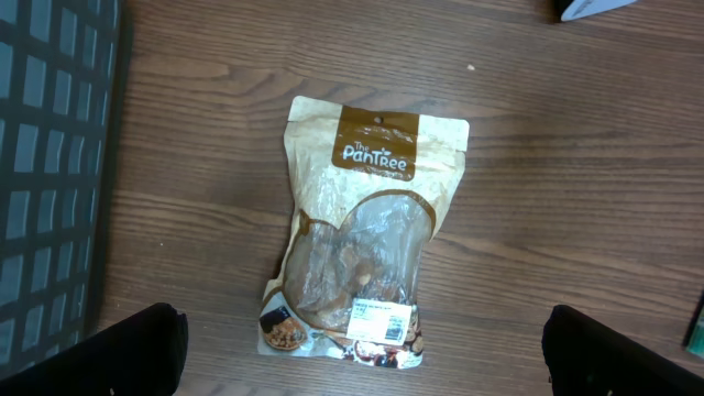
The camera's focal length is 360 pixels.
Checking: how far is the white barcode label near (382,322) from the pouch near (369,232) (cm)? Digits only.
7.6

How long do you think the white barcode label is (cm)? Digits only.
5.1

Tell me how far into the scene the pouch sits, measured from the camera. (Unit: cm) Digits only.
29.7

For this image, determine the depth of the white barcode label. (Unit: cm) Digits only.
29.6

